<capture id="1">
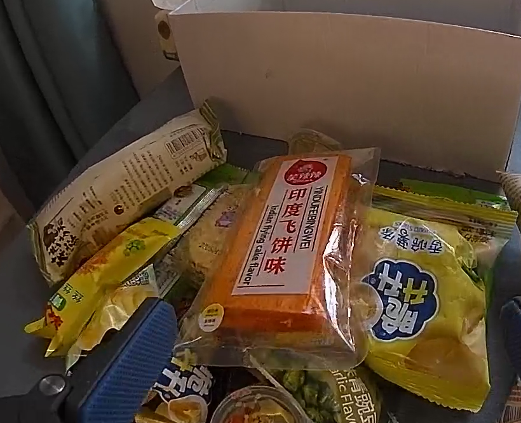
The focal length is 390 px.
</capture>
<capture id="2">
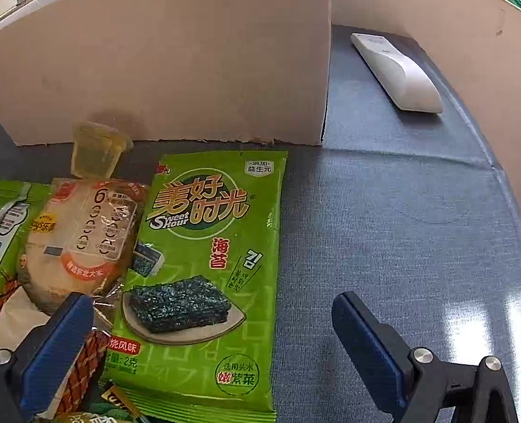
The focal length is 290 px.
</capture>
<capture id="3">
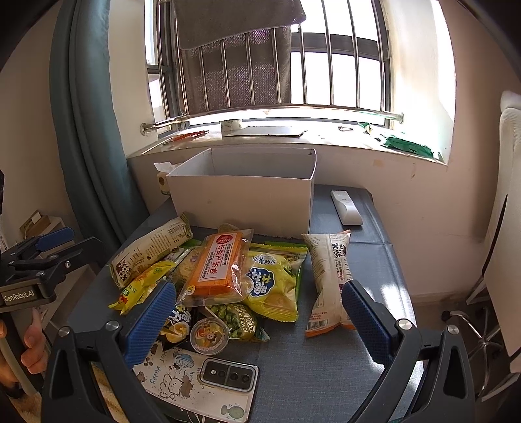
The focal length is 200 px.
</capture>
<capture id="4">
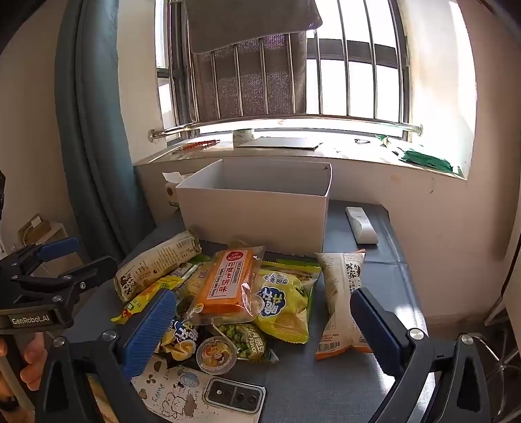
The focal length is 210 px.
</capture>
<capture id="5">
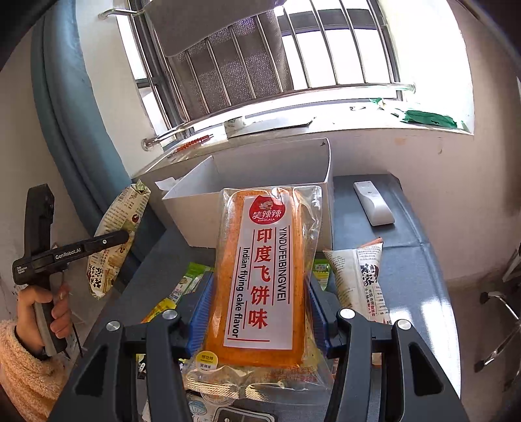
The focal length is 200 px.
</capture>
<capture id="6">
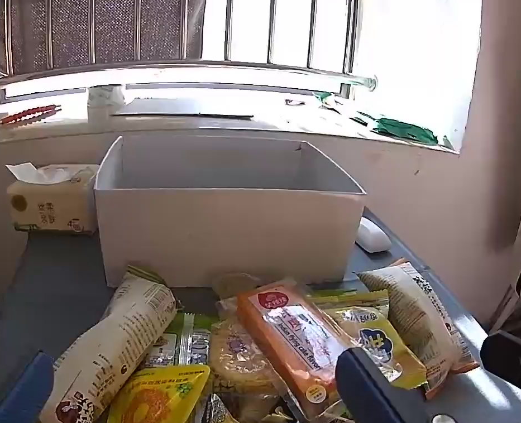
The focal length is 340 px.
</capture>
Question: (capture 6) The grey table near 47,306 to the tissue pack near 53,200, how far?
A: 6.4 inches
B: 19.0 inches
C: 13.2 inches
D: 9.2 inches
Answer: A: 6.4 inches

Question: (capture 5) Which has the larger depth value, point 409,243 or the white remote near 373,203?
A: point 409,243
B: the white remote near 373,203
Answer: B: the white remote near 373,203

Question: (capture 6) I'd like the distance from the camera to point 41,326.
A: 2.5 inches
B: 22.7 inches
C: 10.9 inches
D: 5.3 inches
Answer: C: 10.9 inches

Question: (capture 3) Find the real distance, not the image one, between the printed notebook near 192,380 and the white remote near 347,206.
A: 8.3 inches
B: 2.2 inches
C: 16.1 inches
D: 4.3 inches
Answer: C: 16.1 inches

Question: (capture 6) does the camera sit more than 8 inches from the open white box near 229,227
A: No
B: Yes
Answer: B: Yes

